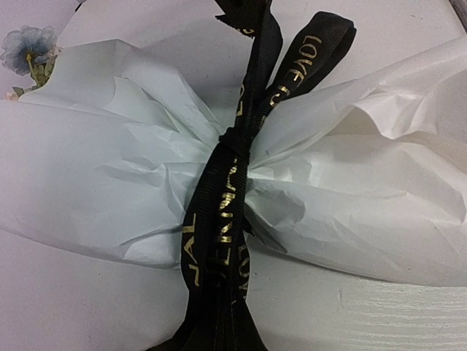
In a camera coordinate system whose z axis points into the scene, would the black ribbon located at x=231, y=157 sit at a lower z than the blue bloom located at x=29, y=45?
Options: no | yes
yes
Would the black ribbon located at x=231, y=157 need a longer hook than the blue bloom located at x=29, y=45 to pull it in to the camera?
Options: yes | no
no
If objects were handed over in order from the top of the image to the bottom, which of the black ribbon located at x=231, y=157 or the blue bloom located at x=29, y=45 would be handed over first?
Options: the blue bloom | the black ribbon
the blue bloom
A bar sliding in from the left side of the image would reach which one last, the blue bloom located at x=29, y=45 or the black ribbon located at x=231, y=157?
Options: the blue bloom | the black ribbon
the black ribbon
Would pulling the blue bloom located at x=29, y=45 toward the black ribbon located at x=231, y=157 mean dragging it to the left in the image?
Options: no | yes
no
